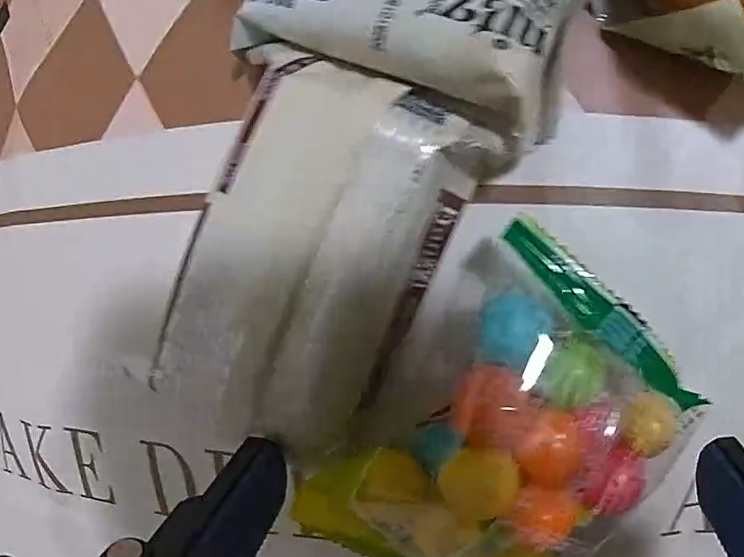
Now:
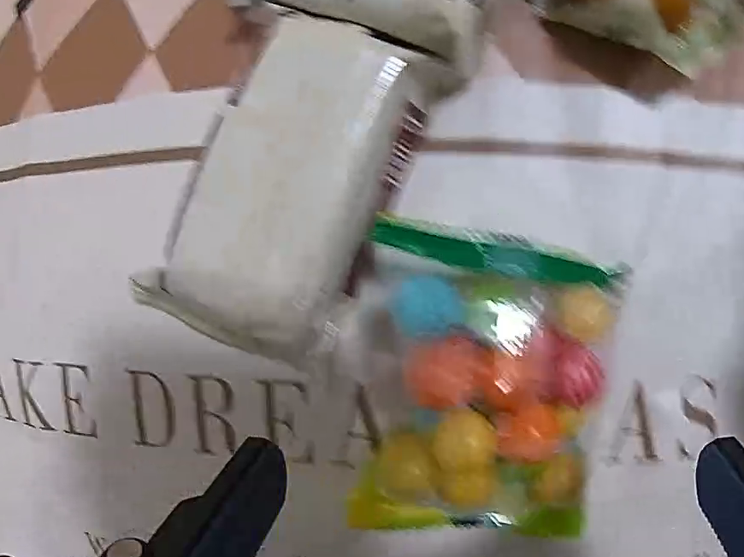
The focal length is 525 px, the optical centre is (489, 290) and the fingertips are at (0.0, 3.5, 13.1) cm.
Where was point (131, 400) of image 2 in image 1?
[148, 471]
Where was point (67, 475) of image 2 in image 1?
[86, 535]
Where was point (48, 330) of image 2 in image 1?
[53, 389]
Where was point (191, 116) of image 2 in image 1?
[187, 158]
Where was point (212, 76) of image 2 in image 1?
[208, 110]
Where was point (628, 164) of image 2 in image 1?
[702, 209]
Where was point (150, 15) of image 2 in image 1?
[133, 35]
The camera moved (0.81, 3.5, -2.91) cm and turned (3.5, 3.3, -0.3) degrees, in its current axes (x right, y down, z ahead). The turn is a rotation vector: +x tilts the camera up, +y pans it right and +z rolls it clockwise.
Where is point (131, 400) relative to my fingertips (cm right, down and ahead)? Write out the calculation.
Same point in image 1: (148, 471)
Lens distortion: too large to triangulate
Estimated depth ≈ 18.8 cm
Right of the camera ≈ -15.8 cm
Down from the camera ≈ 4.8 cm
Offset = (right, down, depth) − fingertips = (-15.8, 4.8, 18.8) − (0.0, 3.5, 13.1) = (-15.8, 1.3, 5.7) cm
Would the fingertips close on that exact spot? no
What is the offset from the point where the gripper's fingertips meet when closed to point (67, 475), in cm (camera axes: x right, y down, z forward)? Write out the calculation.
Same point in image 1: (86, 535)
Lens distortion: too large to triangulate
Estimated depth ≈ 18.3 cm
Right of the camera ≈ -20.8 cm
Down from the camera ≈ 9.1 cm
Offset = (right, down, depth) − fingertips = (-20.8, 9.1, 18.3) − (0.0, 3.5, 13.1) = (-20.8, 5.6, 5.2) cm
Would the fingertips close on that exact spot? no
